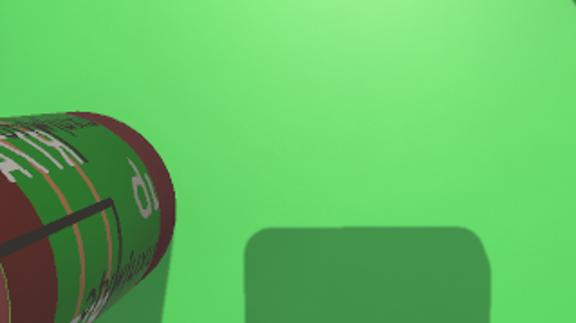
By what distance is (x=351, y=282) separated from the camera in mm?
186

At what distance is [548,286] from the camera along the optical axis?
18.0cm

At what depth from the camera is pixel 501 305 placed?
7.16 inches

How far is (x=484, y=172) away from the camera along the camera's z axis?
0.587 feet

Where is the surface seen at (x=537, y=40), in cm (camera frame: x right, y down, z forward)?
(6.2, -3.0, 17.4)

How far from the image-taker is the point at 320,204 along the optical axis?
7.26 inches

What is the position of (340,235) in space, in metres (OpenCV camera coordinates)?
(0.014, 0.019, 0.185)

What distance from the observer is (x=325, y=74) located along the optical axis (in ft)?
0.59

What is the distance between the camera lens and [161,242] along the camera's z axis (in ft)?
0.59

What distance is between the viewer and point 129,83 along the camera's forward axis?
18.7 cm

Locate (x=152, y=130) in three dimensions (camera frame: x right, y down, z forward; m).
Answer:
(-0.035, -0.008, 0.187)

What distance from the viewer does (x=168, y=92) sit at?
186 millimetres
